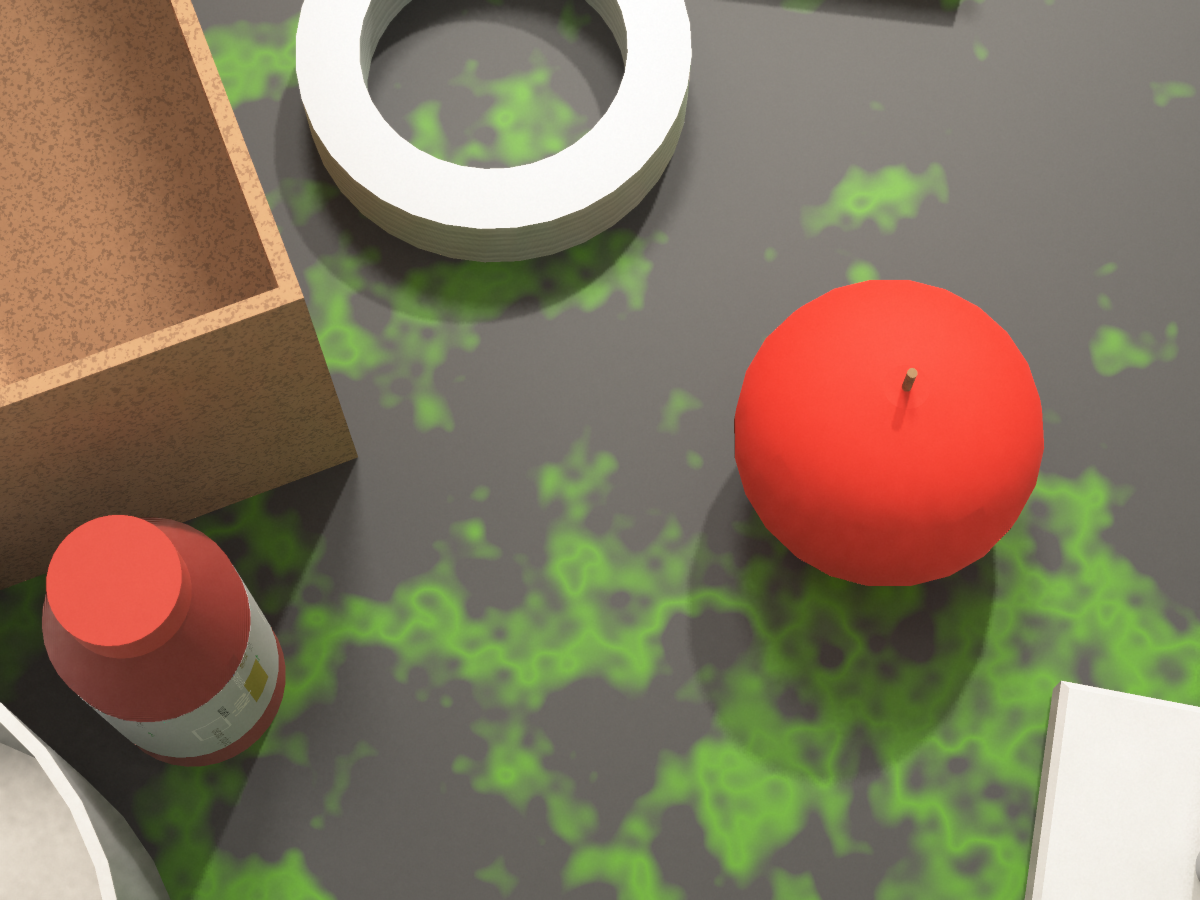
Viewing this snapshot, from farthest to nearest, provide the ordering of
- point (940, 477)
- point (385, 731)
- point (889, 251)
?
1. point (889, 251)
2. point (385, 731)
3. point (940, 477)

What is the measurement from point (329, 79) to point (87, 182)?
77 millimetres

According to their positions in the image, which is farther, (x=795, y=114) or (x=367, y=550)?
(x=795, y=114)

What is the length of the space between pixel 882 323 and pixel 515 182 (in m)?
0.120

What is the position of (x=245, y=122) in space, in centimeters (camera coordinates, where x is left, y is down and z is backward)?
(10.3, -9.5, -64.1)

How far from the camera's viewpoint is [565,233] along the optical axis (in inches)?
24.33

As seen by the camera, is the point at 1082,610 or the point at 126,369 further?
the point at 1082,610

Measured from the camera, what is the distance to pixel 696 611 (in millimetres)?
597

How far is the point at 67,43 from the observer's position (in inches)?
25.40

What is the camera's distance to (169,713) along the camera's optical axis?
51.7 cm

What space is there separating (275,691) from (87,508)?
0.224ft

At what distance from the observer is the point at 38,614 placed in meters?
0.596

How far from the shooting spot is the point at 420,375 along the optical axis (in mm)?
617

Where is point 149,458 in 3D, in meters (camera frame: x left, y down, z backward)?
(0.113, 0.002, -0.550)

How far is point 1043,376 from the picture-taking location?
618mm

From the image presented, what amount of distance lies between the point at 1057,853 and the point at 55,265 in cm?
31.9

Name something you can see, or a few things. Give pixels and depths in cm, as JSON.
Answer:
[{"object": "bottle", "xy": [162, 638], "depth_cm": 49.4}]

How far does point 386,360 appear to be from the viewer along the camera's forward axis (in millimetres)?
619
